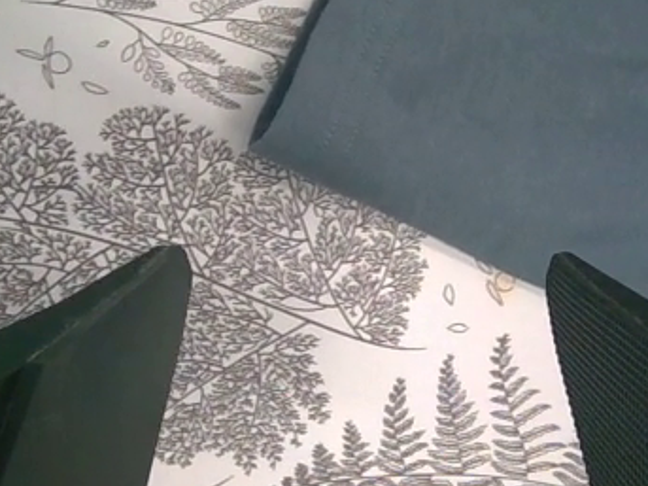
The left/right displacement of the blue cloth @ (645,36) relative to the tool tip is 8.8 centimetres to the right.
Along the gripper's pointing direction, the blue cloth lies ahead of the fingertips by 10.3 centimetres.
